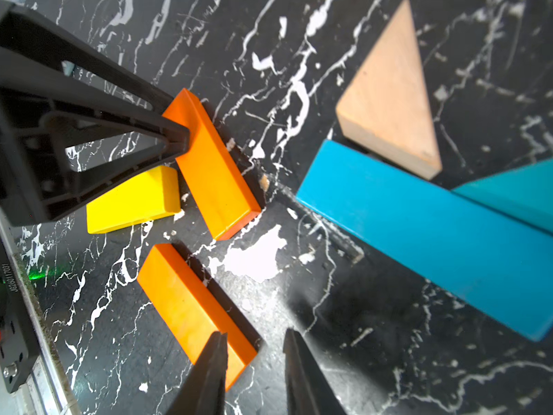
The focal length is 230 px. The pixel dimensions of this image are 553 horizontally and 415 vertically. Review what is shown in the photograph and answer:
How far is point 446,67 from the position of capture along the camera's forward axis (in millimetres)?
104

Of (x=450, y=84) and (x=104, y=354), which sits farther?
(x=104, y=354)

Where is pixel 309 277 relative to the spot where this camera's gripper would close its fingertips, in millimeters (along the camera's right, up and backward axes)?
(24, 18, -25)

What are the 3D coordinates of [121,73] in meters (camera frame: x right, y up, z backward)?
(-0.083, 0.067, -0.118)

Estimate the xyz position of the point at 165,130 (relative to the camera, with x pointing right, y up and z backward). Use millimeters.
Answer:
(-59, 38, -119)

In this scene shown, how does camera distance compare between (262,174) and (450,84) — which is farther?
(262,174)

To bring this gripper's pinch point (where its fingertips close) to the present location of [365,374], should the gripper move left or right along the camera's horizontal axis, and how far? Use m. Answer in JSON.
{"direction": "right", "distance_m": 0.048}

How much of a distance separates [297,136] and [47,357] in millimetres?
313

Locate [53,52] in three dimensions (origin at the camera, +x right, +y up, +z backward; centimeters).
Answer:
(-10.5, 6.8, -10.1)

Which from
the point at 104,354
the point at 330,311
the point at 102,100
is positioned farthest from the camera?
the point at 104,354

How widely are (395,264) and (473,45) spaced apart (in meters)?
0.09

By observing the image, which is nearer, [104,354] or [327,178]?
[327,178]

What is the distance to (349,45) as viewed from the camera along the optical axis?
12.0cm

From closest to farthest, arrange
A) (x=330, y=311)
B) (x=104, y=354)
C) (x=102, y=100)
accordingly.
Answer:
(x=102, y=100), (x=330, y=311), (x=104, y=354)

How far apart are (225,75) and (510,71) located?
13.5 centimetres

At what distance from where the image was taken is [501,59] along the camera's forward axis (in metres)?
0.10

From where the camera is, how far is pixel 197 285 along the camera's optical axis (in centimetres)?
13.9

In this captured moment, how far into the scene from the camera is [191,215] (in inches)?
5.97

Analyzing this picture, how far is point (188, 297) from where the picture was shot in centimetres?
13.1

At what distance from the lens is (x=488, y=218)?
0.09 metres

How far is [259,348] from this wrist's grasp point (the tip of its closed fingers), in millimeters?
40

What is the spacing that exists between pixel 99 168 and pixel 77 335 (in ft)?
0.58

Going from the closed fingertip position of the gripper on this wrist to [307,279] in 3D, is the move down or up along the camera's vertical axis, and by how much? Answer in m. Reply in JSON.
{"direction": "up", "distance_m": 0.018}

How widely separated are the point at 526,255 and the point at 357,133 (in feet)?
0.21

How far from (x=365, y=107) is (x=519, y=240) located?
0.208ft

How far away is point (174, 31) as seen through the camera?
0.17 metres

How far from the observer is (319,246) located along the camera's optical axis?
119 millimetres
